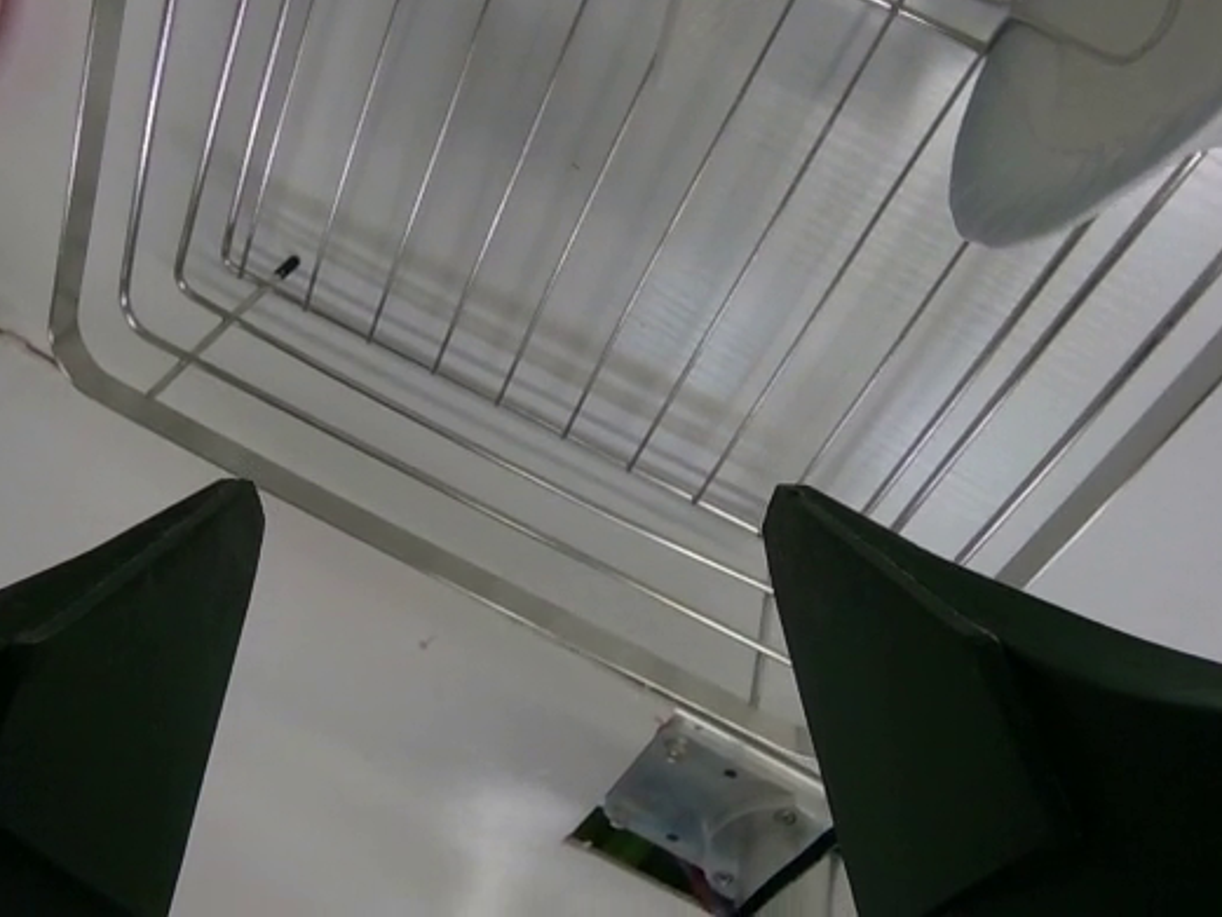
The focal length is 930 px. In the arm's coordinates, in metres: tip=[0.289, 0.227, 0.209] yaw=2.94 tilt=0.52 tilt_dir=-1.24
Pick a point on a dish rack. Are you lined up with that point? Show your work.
Dish rack: at (512, 296)
Going straight down, the gripper lands at: (672, 194)
Offset right in the picture ≈ -0.062 m
Offset up in the picture ≈ -0.045 m
Picture right, in the arm's axes = (cos(yaw), sin(yaw)) = (cos(2.94), sin(2.94)) = (-0.980, 0.200)
Picture up, in the arm's axes = (-sin(yaw), cos(yaw)) = (-0.200, -0.980)
Move = offset right · picture right + offset up · picture up = -0.062 · (-0.980, 0.200) + (-0.045) · (-0.200, -0.980) = (0.070, 0.032) m
New position = tip + move = (0.289, 0.227) + (0.070, 0.032) = (0.359, 0.259) m
Distance to move = √(0.070² + 0.032²) = 0.077 m
Lined up (within 0.02 m)? 0.077 ≥ 0.02, so no
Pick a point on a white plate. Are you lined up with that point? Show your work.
White plate: at (1063, 130)
Going straight down, the gripper lands at: (672, 194)
Offset right in the picture ≈ 0.099 m
Offset up in the picture ≈ 0.045 m
Picture right, in the arm's axes = (cos(yaw), sin(yaw)) = (cos(2.94), sin(2.94)) = (-0.980, 0.200)
Picture up, in the arm's axes = (-sin(yaw), cos(yaw)) = (-0.200, -0.980)
Move = offset right · picture right + offset up · picture up = 0.099 · (-0.980, 0.200) + 0.045 · (-0.200, -0.980) = (-0.106, -0.024) m
New position = tip + move = (0.289, 0.227) + (-0.106, -0.024) = (0.183, 0.203) m
Distance to move = √((-0.106)² + (-0.024)²) = 0.109 m
Lined up (within 0.02 m)? 0.109 ≥ 0.02, so no
